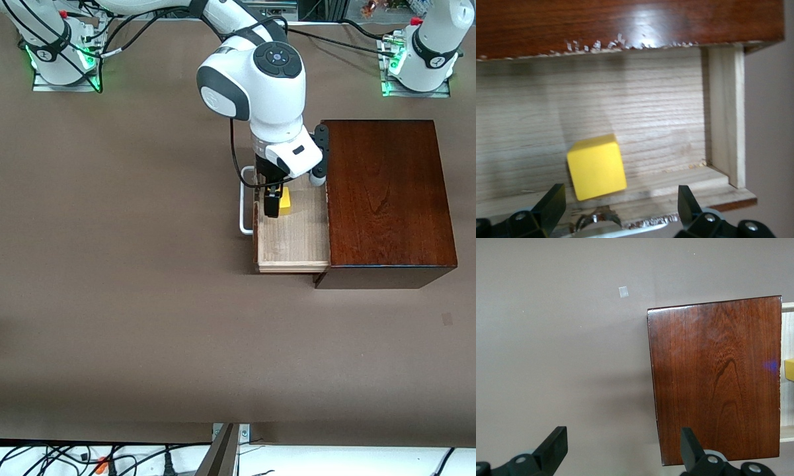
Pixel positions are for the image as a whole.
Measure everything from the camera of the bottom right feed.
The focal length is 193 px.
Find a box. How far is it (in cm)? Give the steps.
Pixel: (714, 381)
Edges: (653, 387), (780, 376)
Apparent size = √((780 − 653)² + (387 − 376)²) = 127 px
Actual size ≈ 25.7 cm
Depth = focal length × actual size ÷ apparent size = 193 × 25.7 ÷ 127 = 39.1 cm
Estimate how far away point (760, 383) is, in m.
0.389
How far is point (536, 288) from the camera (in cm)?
57.4
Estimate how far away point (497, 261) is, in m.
0.565
